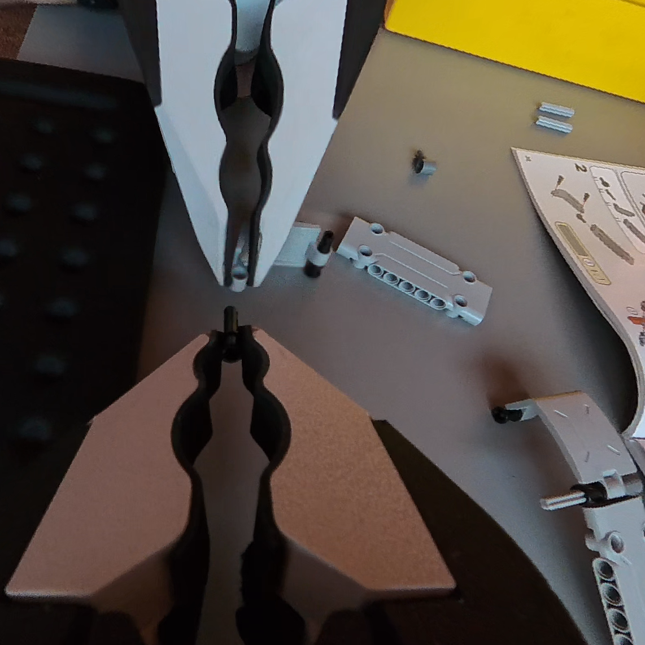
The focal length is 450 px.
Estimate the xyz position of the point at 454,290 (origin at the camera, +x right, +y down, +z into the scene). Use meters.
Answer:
(0.057, -0.013, 0.226)

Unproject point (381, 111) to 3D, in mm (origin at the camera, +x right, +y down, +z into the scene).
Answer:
(29, -121, 294)

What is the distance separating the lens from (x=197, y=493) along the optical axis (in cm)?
7.4

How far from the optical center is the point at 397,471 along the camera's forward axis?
0.279ft

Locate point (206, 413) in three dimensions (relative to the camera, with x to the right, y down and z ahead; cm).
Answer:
(-2.8, 2.1, 10.1)

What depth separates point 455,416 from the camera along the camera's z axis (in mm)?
199

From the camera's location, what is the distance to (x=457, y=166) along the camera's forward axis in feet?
0.946

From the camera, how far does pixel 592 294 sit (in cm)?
24.9

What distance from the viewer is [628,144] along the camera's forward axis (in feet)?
1.173

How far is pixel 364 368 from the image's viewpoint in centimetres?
19.6

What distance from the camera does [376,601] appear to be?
6.2 centimetres

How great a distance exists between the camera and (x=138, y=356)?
0.153 meters
